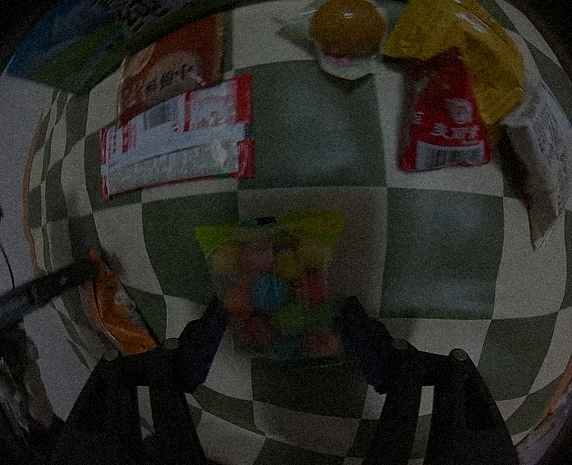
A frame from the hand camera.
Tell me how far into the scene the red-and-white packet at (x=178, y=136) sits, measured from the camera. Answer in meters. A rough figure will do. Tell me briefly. Close to 0.11m.
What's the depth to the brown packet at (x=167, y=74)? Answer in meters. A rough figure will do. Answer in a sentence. I'd say 0.10m.
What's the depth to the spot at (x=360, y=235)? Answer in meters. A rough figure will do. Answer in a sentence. I'd estimate 0.11m.
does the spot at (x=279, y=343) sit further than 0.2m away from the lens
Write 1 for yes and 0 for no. 0
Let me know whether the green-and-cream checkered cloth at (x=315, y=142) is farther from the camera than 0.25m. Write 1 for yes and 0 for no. 0
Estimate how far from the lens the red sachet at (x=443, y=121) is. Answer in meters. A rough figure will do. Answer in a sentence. The camera is 0.08m from the red sachet at (x=443, y=121).
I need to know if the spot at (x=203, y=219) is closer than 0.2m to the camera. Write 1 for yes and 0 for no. 1
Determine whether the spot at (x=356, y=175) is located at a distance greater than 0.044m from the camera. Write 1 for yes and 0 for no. 1
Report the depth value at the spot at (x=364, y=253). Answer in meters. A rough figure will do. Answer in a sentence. The camera is 0.11m from the spot at (x=364, y=253).
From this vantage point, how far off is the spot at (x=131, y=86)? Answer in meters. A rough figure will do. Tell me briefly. Somewhere near 0.10m.
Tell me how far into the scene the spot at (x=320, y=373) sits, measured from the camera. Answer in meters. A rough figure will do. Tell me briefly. Roughly 0.13m.
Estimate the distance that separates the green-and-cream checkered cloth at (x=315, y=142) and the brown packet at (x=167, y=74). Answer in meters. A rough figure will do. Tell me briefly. Approximately 0.11m.
